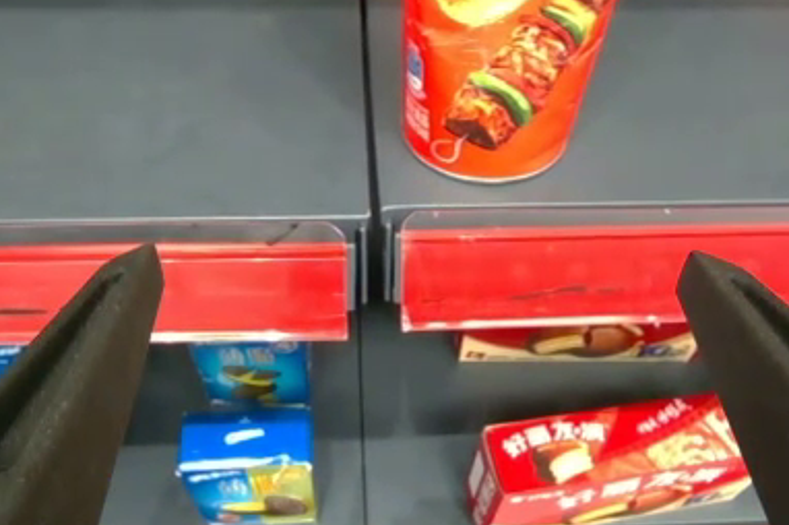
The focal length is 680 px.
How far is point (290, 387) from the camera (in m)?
0.481
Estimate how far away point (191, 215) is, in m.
0.245
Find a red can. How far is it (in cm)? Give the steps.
Location: (505, 44)
Edges: (405, 50), (600, 50)
Apparent size = 600 − 405 = 195 px
Physical size ≈ 6.2 cm
Depth = focal length × physical size / apparent size = 680 × 6.2 / 195 = 21.6 cm
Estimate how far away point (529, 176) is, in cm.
24.9
